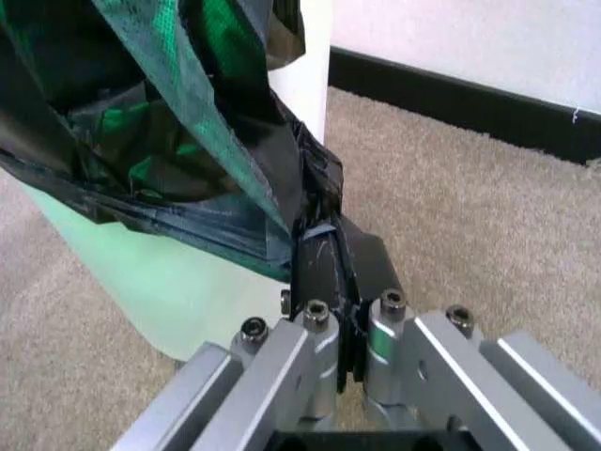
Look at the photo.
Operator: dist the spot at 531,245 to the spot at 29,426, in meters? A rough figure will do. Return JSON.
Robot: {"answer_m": 0.50}
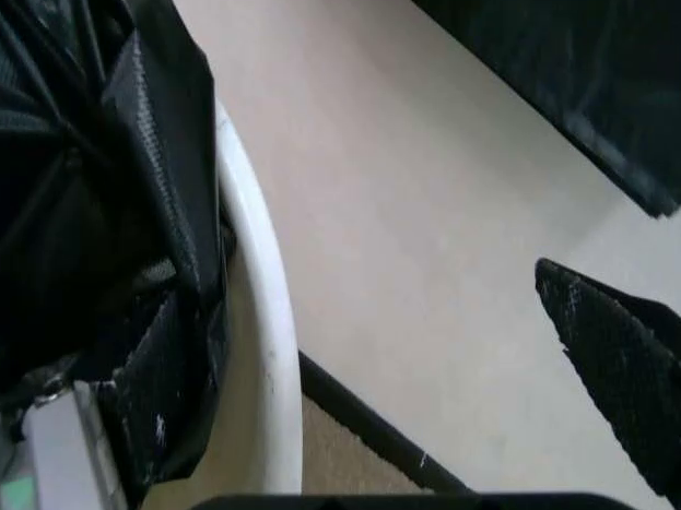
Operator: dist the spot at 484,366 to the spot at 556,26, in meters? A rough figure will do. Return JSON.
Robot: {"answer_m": 0.26}
